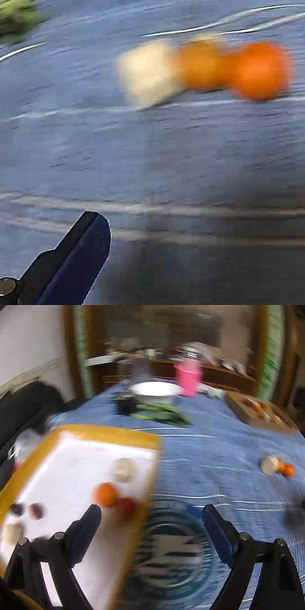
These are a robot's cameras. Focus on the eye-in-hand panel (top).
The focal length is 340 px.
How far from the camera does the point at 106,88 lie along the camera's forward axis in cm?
24.0

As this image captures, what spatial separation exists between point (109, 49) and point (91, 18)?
0.072 metres

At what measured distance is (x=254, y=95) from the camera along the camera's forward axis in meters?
0.176

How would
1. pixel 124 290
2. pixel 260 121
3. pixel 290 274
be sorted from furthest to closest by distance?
pixel 260 121 → pixel 124 290 → pixel 290 274

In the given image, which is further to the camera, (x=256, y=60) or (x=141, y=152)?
(x=141, y=152)

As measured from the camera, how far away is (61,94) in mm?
255

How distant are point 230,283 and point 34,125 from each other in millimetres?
181

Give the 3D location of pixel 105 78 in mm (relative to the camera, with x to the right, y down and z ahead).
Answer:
(-36, -53, 246)

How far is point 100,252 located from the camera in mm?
113

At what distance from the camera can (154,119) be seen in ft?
0.680

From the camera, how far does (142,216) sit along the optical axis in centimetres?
17.1

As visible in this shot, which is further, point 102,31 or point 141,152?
point 102,31

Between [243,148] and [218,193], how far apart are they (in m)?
0.028

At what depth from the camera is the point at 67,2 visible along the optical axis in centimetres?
36.8

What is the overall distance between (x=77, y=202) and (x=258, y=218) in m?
0.101

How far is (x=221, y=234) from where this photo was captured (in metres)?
0.149

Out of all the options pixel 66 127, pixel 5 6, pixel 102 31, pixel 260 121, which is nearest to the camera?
pixel 260 121

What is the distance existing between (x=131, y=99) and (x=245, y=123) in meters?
0.081

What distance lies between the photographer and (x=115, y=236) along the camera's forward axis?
0.170 m

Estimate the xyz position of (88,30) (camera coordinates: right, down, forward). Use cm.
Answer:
(-6.3, -10.8, 29.9)

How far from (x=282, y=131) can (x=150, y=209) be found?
7.9cm

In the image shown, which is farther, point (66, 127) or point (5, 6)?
point (5, 6)

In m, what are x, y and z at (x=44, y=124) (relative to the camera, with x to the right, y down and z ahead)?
(-0.081, -0.018, 0.244)
